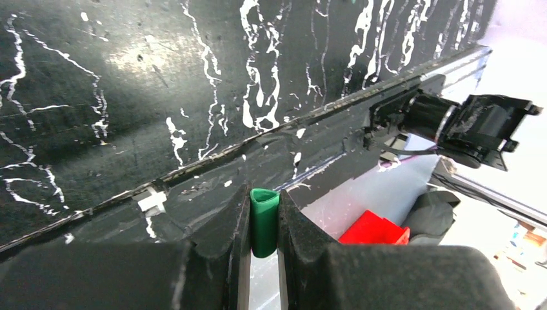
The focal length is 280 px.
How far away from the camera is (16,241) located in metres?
0.17

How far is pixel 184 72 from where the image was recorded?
0.19m

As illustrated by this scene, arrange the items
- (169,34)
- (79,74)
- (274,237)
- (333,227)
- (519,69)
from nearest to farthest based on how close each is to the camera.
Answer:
(274,237)
(79,74)
(169,34)
(333,227)
(519,69)

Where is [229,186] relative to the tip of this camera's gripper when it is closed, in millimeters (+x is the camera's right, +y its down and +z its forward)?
(-35, 9, 120)

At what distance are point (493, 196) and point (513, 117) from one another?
393 mm

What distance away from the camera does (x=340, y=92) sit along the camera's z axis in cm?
31.0

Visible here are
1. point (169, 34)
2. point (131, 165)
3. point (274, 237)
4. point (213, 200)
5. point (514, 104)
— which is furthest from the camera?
point (514, 104)

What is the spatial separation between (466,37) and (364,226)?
36.1 centimetres

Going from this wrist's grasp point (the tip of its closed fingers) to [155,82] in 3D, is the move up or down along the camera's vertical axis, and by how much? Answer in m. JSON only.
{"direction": "up", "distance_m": 0.068}

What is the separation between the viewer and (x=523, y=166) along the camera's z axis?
22.45 inches

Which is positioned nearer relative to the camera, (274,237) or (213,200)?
(274,237)

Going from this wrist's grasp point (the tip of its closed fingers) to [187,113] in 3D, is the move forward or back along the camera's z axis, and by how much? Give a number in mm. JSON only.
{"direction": "forward", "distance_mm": 56}

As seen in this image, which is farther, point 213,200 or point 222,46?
point 213,200

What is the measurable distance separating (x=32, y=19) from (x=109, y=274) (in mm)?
161

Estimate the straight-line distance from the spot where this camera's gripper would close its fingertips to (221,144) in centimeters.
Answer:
10.1

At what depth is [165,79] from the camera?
7.27 inches

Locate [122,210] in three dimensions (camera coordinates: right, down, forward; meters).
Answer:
(-0.110, 0.040, 0.209)

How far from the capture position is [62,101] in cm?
15.4

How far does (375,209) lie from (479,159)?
0.767 feet

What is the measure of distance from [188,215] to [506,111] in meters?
0.37

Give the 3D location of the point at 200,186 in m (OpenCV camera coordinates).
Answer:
(-0.060, 0.025, 0.247)

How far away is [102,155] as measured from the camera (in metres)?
0.18

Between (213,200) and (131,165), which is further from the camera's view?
(213,200)

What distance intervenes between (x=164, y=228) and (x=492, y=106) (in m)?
0.39

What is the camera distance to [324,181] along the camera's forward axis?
0.37 meters

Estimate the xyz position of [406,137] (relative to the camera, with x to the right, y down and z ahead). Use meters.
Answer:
(0.228, -0.033, 0.461)

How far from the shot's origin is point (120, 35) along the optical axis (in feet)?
0.52
